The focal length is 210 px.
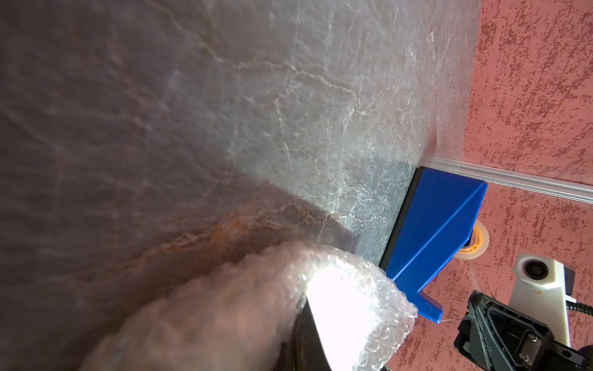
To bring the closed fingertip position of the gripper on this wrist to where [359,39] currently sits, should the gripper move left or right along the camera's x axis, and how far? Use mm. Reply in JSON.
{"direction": "right", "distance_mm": 31}

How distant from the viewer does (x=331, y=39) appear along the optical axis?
0.086m

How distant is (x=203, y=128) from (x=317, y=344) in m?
0.070

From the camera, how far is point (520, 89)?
1.234 feet

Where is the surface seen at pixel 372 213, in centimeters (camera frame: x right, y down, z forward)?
(6.6, 2.4, 17.9)

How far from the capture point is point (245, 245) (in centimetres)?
8.0

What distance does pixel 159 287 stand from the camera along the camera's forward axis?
0.060 meters

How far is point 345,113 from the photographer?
0.353ft

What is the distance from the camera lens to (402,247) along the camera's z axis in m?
0.237

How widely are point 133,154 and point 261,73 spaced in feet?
0.138

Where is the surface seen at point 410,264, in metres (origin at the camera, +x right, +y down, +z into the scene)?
(0.128, 0.083, 0.229)

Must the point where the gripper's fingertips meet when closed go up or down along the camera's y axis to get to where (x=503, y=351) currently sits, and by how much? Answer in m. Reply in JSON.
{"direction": "down", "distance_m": 0.108}

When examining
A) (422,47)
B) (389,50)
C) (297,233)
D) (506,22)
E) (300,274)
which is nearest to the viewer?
(300,274)

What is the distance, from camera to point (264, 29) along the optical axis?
0.207ft

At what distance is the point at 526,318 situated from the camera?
0.702ft

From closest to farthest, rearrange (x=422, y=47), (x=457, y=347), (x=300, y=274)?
(x=300, y=274)
(x=422, y=47)
(x=457, y=347)

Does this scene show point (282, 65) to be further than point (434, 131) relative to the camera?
No

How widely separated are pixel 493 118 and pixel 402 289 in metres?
0.475

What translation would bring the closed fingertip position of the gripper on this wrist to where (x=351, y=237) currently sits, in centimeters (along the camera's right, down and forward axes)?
(4.3, -1.2, 6.4)

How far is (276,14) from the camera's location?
65 mm

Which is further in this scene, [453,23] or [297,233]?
[453,23]

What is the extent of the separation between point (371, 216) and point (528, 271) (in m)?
0.240

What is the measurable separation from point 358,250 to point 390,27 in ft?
0.492

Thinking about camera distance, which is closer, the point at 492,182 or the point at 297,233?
the point at 297,233

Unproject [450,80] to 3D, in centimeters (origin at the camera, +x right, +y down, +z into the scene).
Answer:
(19.9, -12.3, 26.5)

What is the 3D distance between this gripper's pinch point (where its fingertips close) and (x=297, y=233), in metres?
0.029

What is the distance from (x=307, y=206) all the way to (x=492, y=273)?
76.3 centimetres
